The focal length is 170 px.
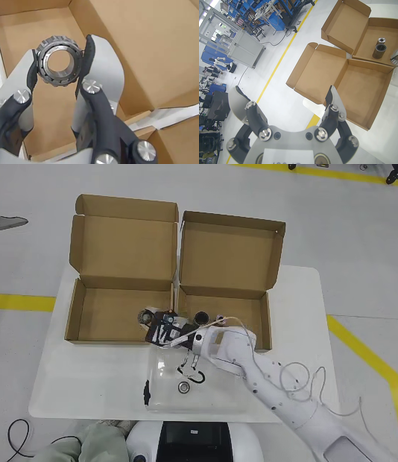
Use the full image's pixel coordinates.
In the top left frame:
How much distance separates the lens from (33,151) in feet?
0.898

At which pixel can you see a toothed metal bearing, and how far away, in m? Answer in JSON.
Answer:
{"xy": [59, 65], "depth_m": 0.340}

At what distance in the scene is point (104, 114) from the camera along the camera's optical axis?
0.264 ft

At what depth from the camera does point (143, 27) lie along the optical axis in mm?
363

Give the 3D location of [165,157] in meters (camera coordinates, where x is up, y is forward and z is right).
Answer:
(-0.111, 0.301, 0.094)

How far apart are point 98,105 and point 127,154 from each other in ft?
0.074

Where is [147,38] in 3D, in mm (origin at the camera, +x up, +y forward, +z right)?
(86, 356, 93)

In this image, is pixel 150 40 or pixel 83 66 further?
pixel 150 40

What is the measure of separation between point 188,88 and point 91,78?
0.287m

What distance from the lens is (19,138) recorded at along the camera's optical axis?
86mm

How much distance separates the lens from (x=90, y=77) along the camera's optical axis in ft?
0.319

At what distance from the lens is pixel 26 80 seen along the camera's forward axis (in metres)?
0.093

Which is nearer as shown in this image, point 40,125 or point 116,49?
point 40,125

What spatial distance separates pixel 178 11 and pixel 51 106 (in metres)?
0.330

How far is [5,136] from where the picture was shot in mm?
71

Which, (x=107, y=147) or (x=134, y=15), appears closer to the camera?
(x=107, y=147)

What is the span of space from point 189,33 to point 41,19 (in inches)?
12.36

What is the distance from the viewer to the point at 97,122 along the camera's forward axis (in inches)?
3.07
